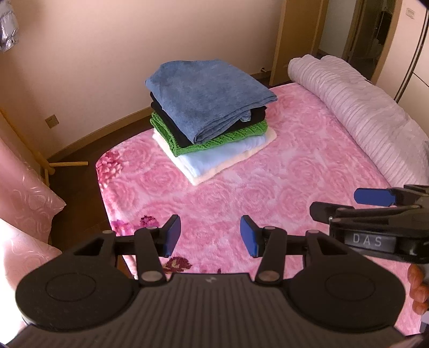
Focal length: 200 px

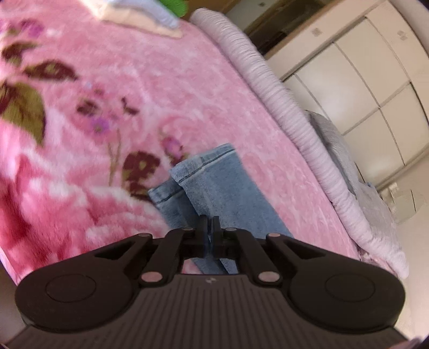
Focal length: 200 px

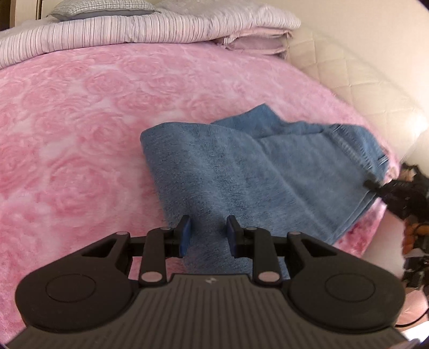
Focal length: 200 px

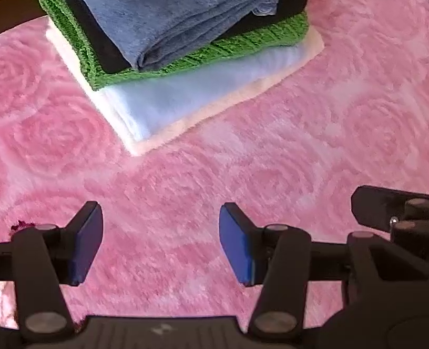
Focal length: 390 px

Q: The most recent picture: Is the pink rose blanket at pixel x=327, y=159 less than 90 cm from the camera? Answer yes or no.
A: Yes
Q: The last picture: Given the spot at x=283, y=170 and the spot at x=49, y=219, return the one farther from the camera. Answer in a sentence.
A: Depth comparison of the spot at x=283, y=170 and the spot at x=49, y=219: the farther is the spot at x=283, y=170.
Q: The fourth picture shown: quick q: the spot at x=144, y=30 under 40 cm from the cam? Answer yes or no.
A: Yes
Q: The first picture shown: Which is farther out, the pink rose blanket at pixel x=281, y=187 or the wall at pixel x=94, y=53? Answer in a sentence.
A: Checking the pink rose blanket at pixel x=281, y=187 against the wall at pixel x=94, y=53, the farther from the camera turns out to be the wall.
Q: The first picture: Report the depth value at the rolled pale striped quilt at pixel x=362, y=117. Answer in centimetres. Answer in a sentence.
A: The distance between the lens and the rolled pale striped quilt at pixel x=362, y=117 is 61.0 cm.
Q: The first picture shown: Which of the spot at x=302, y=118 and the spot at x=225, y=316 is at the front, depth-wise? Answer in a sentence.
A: Of the spot at x=302, y=118 and the spot at x=225, y=316, the lower depth value goes to the spot at x=225, y=316.
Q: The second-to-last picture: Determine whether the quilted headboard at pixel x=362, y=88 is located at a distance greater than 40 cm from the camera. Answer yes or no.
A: Yes
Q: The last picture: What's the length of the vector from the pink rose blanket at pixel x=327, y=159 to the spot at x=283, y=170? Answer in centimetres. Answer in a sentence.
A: Taking depth into account, the pink rose blanket at pixel x=327, y=159 and the spot at x=283, y=170 are 6.7 cm apart.
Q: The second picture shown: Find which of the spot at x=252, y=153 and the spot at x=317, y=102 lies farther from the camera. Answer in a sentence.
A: From the camera's viewpoint, the farther of the spot at x=252, y=153 and the spot at x=317, y=102 is the spot at x=317, y=102.
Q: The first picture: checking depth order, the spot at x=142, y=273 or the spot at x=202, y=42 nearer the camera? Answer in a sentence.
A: Looking at the spot at x=142, y=273 and the spot at x=202, y=42, the camera sits closer to the spot at x=142, y=273.
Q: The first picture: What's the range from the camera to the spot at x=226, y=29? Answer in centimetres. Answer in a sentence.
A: Measured from the camera, the spot at x=226, y=29 is 129.7 cm away.
